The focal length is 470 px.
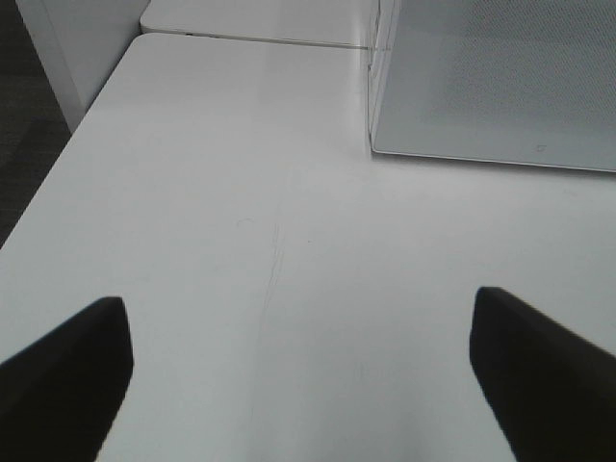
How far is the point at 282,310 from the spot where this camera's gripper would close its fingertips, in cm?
29.9

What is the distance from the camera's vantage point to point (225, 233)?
1.539ft

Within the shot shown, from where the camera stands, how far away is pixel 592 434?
7.6 centimetres

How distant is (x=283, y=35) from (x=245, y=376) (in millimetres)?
545

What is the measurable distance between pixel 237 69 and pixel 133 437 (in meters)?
0.49

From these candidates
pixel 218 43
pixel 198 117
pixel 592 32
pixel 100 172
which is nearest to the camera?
pixel 592 32

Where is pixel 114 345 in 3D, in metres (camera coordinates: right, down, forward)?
(-0.044, 0.031, 0.110)

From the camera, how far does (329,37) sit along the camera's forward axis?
2.430 feet

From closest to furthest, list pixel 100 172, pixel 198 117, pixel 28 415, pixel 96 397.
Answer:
1. pixel 28 415
2. pixel 96 397
3. pixel 100 172
4. pixel 198 117

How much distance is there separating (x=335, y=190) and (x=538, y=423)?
0.43 m

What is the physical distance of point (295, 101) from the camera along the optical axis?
625 millimetres

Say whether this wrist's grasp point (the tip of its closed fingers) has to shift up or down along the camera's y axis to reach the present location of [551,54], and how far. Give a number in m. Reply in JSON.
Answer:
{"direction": "up", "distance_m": 0.172}

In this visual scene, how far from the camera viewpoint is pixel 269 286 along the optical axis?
43.0 cm

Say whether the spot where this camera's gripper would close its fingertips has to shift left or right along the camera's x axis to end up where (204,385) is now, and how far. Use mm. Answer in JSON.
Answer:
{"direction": "left", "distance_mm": 78}

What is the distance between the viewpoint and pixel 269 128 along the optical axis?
58.4 centimetres

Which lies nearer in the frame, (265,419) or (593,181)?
(265,419)

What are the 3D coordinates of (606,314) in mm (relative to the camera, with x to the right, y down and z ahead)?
(264, 92, 421)

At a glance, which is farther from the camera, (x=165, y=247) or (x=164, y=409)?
(x=165, y=247)

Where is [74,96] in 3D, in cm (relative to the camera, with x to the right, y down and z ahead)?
(-28.1, -13.7, 58.1)

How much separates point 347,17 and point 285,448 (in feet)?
2.18

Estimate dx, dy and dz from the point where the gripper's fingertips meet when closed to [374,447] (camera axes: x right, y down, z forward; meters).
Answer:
(0.049, 0.137, 0.220)

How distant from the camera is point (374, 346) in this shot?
1.290 ft

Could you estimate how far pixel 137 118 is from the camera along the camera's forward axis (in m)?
0.59

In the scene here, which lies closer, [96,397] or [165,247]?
[96,397]

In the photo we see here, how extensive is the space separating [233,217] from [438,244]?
207 millimetres

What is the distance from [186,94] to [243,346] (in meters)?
0.37

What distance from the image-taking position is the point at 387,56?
0.45 metres
